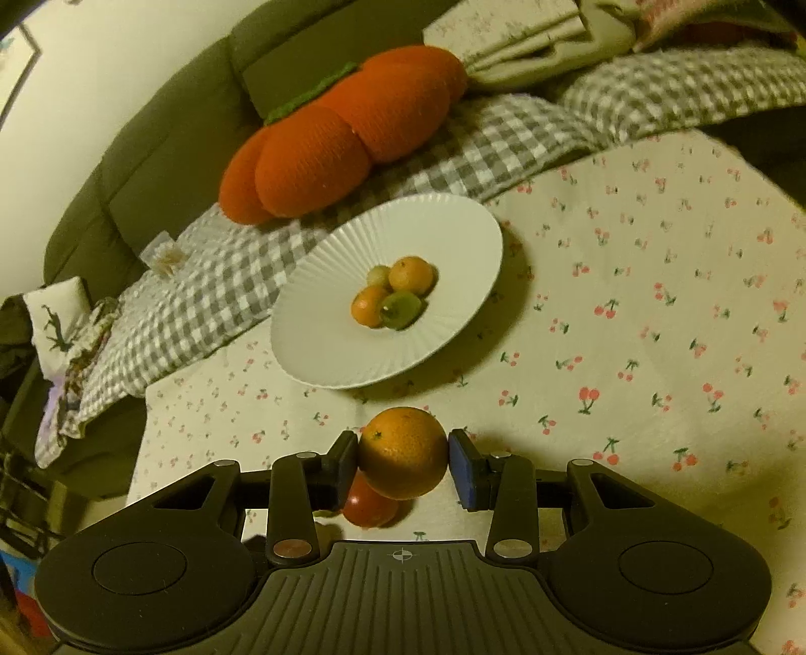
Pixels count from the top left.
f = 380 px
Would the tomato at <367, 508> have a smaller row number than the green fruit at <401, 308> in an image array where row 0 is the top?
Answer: No
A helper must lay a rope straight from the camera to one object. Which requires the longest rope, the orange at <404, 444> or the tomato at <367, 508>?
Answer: The tomato
